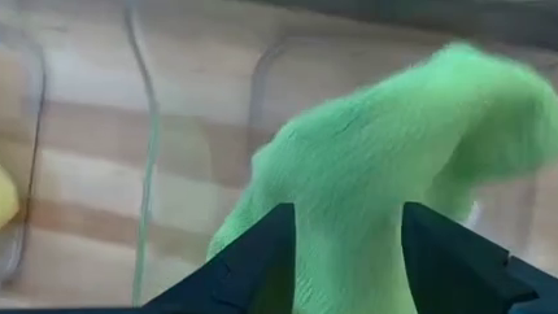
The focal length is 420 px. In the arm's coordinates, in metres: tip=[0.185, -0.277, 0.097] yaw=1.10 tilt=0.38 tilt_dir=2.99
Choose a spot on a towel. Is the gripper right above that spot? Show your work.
Towel: at (413, 136)
Going straight down, the gripper lands at: (357, 211)
Gap right in the image ~ 0.017 m
Gap up in the image ~ 0.022 m
Image right, in the arm's axes = (cos(yaw), sin(yaw)) = (cos(1.10), sin(1.10)) = (0.454, 0.891)
Image up, in the arm's axes = (-sin(yaw), cos(yaw)) = (-0.891, 0.454)
Move = gap right * image right + gap up * image up = 0.017 * (0.454, 0.891) + 0.022 * (-0.891, 0.454) = (-0.012, 0.025) m
Target = tip + move = (0.185, -0.277) + (-0.012, 0.025) = (0.173, -0.252) m
Distance to move = sqrt((-0.012)**2 + 0.025**2) = 0.028 m
Lined up (within 0.02 m)? 0.028 >= 0.02, so no
